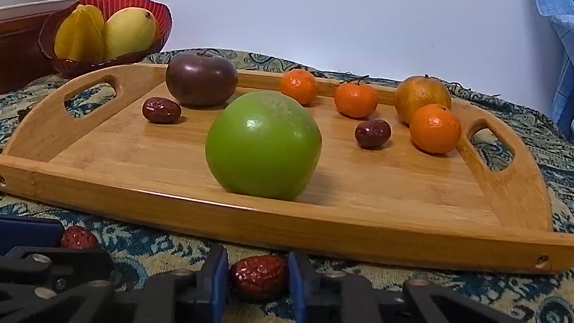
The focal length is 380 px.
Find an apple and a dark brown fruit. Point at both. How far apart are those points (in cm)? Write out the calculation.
Apple: pixel (264, 142), depth ≈ 17.8 cm
Dark brown fruit: pixel (199, 77), depth ≈ 32.3 cm
Gap across the image ≈ 8.4 cm
Depth gap = 32.3 − 17.8 = 14.5 cm
Straight-line distance = √(gap across the image² + depth gap²) = √(8.4² + 14.5²) = 16.8 cm
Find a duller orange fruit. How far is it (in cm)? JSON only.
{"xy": [435, 128], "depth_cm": 26.8}
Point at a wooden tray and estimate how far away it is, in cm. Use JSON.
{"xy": [79, 156], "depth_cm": 24.8}
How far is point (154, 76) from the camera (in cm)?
40.5
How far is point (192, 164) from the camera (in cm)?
24.5
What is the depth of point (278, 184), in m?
0.182
